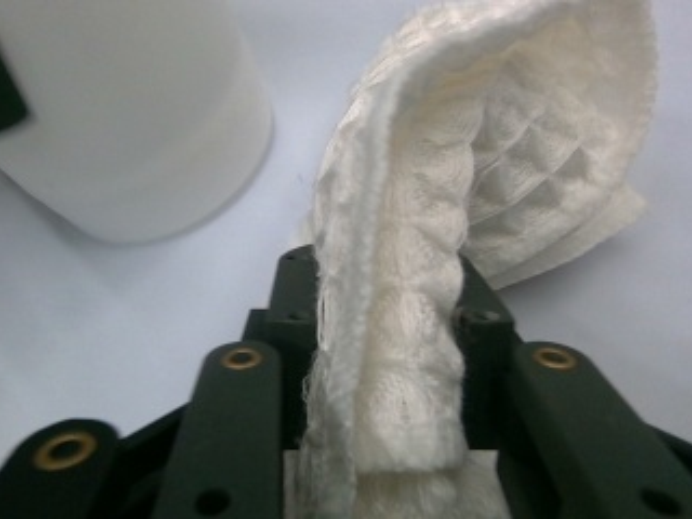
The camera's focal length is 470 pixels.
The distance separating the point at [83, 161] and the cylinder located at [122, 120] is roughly 0.7 in.
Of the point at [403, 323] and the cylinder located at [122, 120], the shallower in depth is the point at [403, 323].
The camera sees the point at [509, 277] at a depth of 4.9 in.
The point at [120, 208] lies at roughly 6.0 in from the camera.
